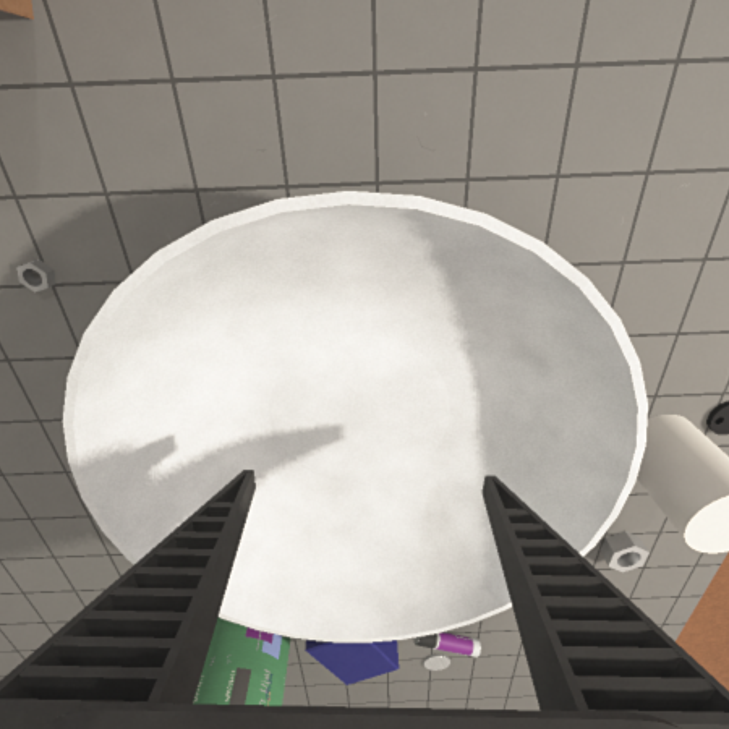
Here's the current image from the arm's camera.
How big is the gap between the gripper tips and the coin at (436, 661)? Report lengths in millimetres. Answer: 229 millimetres in a straight line.
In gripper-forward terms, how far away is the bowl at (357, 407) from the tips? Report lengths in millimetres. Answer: Approx. 48 millimetres.
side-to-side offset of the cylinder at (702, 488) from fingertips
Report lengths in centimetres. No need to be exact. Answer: 13 centimetres right, approximately.
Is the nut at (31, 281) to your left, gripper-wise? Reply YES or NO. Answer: YES
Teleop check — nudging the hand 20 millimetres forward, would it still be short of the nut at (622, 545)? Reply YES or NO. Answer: YES
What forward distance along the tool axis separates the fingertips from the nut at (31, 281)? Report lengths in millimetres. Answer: Roughly 44 millimetres.
